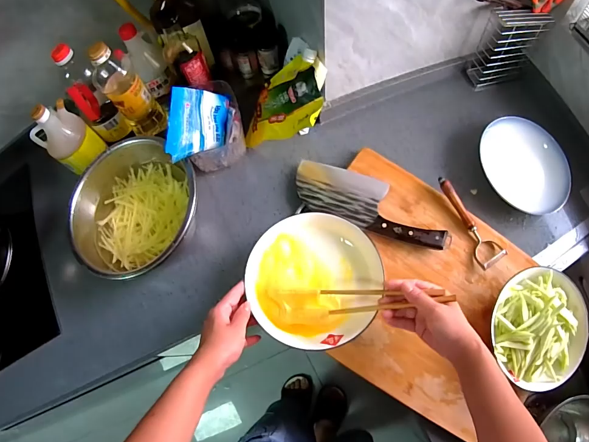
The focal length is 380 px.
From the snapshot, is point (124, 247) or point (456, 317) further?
point (124, 247)

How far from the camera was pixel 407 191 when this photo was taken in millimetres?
610

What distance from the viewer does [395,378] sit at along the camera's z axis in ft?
1.71

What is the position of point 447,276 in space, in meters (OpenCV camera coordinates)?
(0.245, 0.085, 0.563)

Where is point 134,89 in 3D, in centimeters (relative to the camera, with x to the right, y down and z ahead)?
(-27.0, -22.7, 56.8)

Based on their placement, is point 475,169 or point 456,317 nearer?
point 456,317

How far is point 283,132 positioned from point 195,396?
0.44 m

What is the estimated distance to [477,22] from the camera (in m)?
0.59

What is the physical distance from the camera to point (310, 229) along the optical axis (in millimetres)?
581

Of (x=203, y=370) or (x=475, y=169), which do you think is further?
(x=475, y=169)

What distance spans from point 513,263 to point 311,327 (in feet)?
1.19

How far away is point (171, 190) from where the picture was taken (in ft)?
2.04

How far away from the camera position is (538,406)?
70.6cm

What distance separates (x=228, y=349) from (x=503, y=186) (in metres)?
0.53

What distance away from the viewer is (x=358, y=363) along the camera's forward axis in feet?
1.75

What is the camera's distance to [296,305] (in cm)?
53.8

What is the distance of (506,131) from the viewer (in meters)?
0.60

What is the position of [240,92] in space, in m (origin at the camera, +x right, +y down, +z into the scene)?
(-0.120, -0.286, 0.793)

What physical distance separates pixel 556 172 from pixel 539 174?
0.04 metres

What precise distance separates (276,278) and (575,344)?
20.93 inches

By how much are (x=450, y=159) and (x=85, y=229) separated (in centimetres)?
67.1
